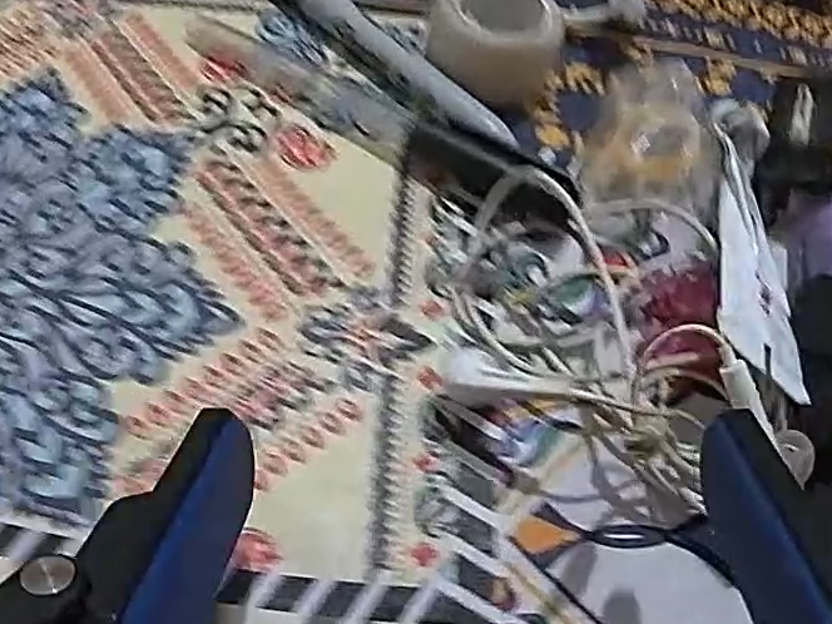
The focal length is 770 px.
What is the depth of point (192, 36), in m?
0.22
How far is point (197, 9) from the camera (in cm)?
22.9
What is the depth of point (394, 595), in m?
0.14
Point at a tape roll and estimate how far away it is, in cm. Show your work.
Position in the image: (498, 30)
Endpoints: (429, 23), (560, 54)
Span in pixels = √((560 − 429)² + (54 − 23)²) = 135 px
Physical span ≈ 3.8 cm
Distance = focal length × physical span ÷ span in pixels = 770 × 3.8 ÷ 135 = 21.7 cm
